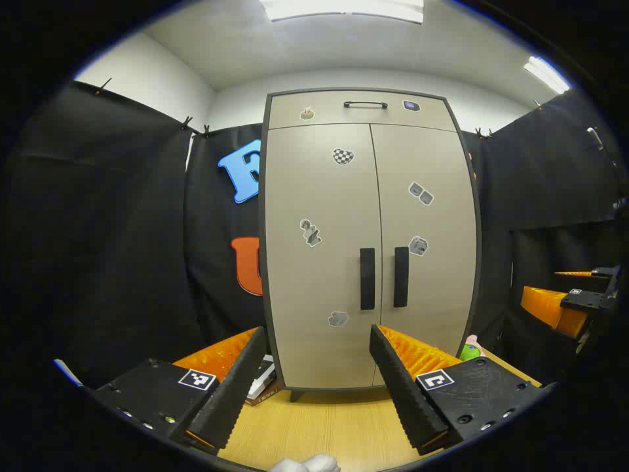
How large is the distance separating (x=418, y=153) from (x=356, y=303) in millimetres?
404

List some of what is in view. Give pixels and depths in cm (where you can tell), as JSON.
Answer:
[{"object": "book", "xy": [263, 380]}, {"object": "wooden floor", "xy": [325, 426]}, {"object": "tall beige double-door shoe cabinet", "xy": [365, 196], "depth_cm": 40.9}, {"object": "dark handle", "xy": [365, 104], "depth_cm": 40.6}]

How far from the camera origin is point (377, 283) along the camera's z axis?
404 millimetres

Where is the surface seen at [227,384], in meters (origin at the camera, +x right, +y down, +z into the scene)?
(-0.041, 0.076, 0.065)

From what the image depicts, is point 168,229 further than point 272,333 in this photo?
Yes

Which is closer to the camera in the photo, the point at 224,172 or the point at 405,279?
the point at 405,279

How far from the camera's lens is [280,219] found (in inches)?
16.65

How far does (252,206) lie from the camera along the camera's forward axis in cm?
73.5

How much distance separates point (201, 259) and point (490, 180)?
1.339m

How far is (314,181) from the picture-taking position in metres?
0.418

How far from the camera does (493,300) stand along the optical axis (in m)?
0.660

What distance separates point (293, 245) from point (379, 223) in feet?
0.593

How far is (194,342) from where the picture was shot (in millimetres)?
694

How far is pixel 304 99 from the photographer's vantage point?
418mm

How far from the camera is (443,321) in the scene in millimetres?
383

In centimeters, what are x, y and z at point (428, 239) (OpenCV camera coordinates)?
(24.0, 0.8, 39.3)

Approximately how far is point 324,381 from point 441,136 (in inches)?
30.54

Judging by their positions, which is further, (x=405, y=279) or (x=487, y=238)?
(x=487, y=238)
